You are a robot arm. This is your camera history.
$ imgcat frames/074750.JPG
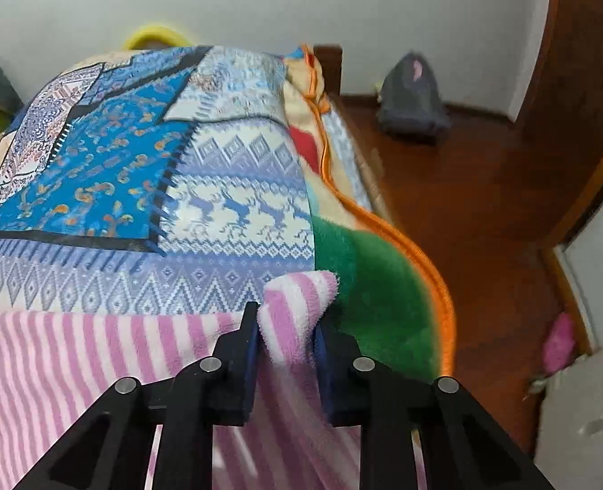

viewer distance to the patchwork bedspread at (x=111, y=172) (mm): 188
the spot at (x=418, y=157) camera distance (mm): 1071
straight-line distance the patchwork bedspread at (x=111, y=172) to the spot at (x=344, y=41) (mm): 1278
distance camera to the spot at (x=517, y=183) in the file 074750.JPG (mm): 1022
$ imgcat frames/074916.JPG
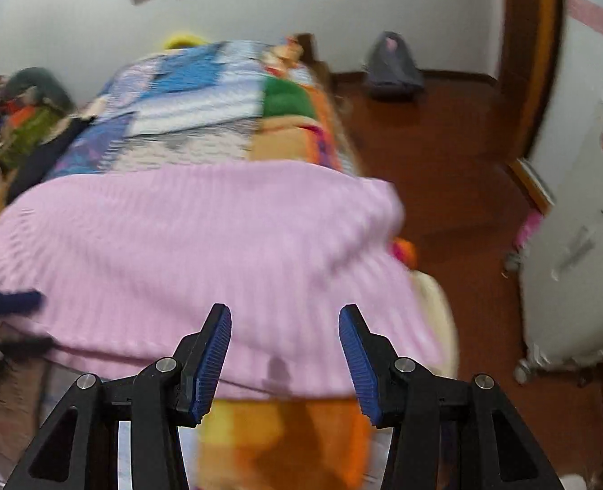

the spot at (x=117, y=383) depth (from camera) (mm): 65
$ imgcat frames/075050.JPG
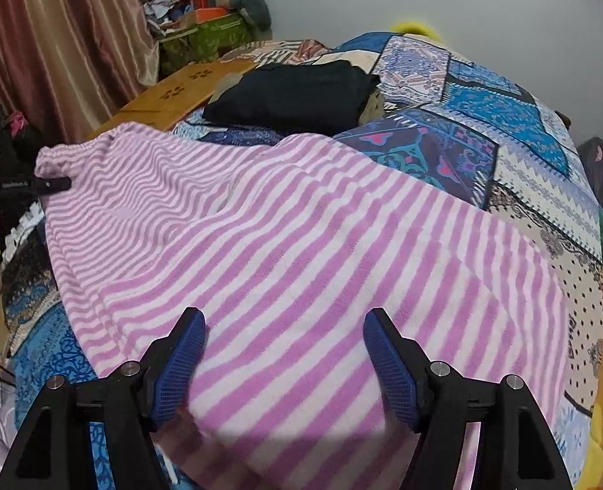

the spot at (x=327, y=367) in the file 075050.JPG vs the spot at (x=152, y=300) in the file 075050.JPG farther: spot at (x=152, y=300) in the file 075050.JPG
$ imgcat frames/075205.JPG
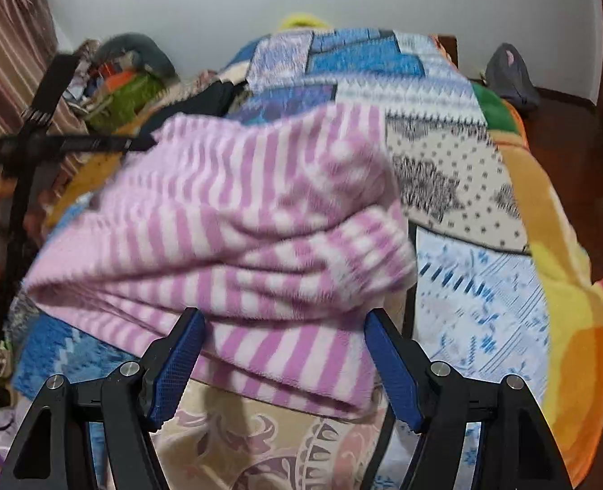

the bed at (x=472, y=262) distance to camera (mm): 191
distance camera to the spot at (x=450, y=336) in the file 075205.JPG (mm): 154
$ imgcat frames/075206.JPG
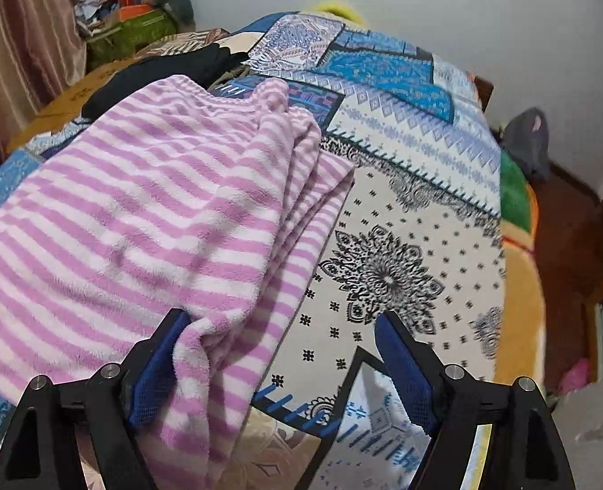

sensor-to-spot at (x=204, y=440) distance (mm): 85
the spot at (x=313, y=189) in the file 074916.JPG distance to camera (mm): 266
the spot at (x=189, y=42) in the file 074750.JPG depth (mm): 924
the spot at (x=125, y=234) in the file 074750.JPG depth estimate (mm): 159
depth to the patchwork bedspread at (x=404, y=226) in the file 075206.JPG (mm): 241
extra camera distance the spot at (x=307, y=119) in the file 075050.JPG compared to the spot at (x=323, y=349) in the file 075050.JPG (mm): 246
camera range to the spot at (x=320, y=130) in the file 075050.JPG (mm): 361
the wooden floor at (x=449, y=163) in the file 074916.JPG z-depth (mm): 1010
